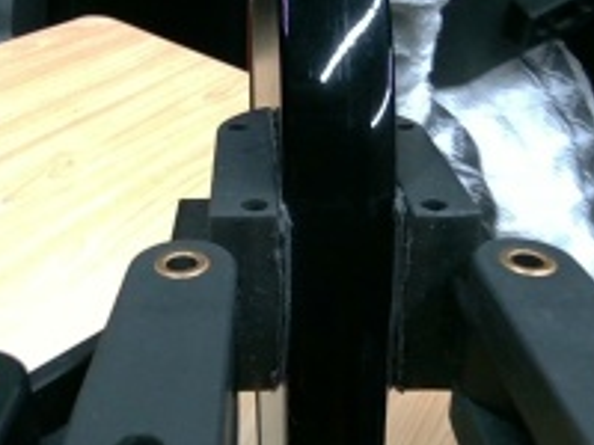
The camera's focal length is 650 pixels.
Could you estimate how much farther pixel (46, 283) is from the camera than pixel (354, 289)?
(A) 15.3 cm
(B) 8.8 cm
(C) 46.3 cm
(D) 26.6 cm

(D) 26.6 cm

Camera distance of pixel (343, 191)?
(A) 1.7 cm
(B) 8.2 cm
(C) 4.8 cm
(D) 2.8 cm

(B) 8.2 cm

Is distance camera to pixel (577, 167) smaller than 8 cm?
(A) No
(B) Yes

(A) No

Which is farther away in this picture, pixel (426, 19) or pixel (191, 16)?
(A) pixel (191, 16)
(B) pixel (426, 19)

(A) pixel (191, 16)

